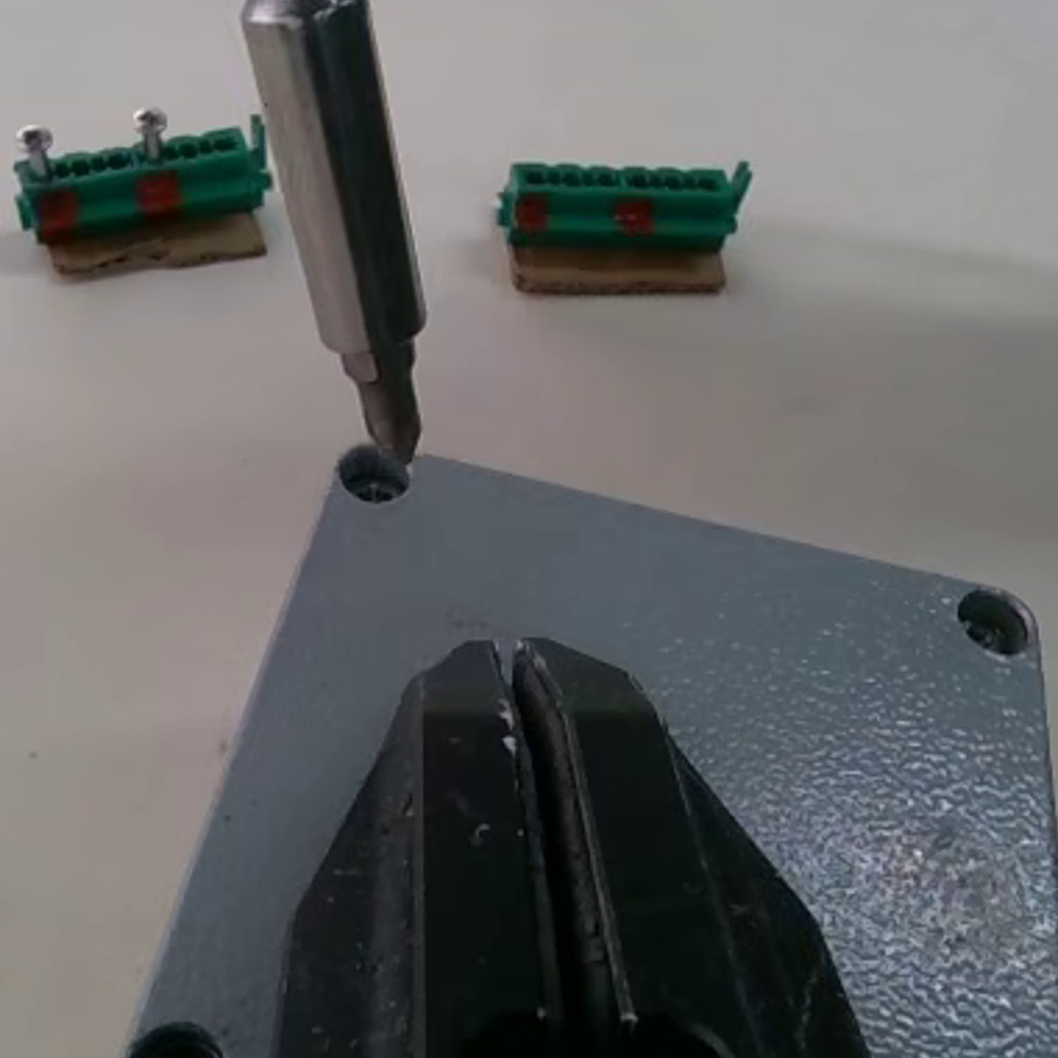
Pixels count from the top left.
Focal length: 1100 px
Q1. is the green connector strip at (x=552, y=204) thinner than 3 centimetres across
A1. yes

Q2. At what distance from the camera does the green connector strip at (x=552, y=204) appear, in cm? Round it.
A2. 20 centimetres

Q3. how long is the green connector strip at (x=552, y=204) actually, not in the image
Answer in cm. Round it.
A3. 4 centimetres

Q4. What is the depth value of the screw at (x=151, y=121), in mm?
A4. 194 millimetres

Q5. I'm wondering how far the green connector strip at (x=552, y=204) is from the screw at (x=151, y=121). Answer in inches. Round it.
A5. 3 inches

